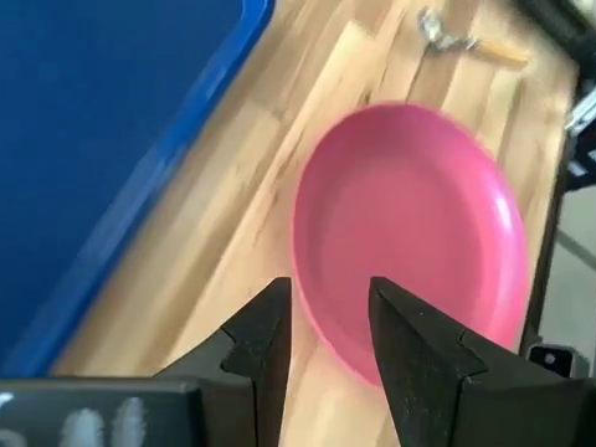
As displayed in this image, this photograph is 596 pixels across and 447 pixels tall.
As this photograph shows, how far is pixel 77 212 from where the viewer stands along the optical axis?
26.3 centimetres

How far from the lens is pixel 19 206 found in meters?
0.25

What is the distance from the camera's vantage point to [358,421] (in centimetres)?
32.2

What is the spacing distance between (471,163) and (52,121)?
358mm

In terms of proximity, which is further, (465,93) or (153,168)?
(465,93)

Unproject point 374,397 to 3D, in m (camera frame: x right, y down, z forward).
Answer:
(0.064, 0.145, 0.332)

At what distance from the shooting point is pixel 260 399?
61mm

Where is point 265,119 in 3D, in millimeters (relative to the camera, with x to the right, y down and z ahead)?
(-28, -87, 338)

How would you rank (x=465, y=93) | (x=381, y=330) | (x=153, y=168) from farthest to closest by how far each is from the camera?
(x=465, y=93) > (x=153, y=168) > (x=381, y=330)

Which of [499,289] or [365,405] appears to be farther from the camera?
[499,289]

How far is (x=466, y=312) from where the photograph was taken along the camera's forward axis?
1.256ft

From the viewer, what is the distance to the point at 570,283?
1.97m

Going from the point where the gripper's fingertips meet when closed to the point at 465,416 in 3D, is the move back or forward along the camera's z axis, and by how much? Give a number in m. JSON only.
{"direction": "back", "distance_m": 0.051}

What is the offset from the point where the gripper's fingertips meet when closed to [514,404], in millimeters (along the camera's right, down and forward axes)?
(16, 1, -62)

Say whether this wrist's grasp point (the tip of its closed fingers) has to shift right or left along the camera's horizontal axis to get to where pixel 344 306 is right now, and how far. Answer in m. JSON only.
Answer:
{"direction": "right", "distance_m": 0.028}

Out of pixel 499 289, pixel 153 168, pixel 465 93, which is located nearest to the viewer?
pixel 153 168

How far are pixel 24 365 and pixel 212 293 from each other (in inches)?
4.71

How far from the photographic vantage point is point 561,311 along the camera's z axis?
189.8 cm

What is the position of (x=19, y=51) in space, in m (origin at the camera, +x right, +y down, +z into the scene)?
(-0.186, -0.115, 0.267)

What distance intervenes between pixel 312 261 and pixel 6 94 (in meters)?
0.24

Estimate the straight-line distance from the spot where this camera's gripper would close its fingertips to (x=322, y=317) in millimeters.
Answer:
201

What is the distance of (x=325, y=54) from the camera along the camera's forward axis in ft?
1.25

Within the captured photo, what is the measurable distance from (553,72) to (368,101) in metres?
0.33

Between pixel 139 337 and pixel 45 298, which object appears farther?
pixel 139 337

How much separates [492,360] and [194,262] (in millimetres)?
252

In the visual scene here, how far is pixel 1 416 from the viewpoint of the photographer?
0.117ft
